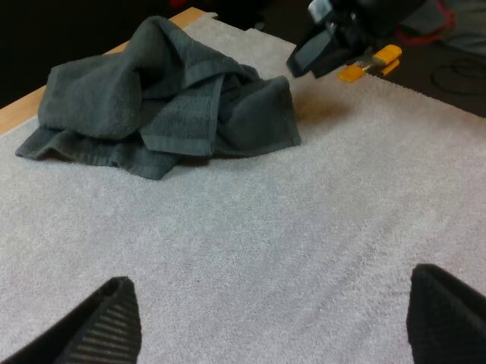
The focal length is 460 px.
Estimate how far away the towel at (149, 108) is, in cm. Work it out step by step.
Real size ≈ 16.9 cm
Endpoints: (132, 36), (165, 174)
Size in pixels = √((165 − 132)² + (174 − 36)²) = 142 px
Depth = focal length × real size ÷ size in pixels = 460 × 16.9 ÷ 142 = 54.7 cm
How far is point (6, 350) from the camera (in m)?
0.394
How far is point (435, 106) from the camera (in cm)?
62.1
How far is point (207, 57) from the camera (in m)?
0.540
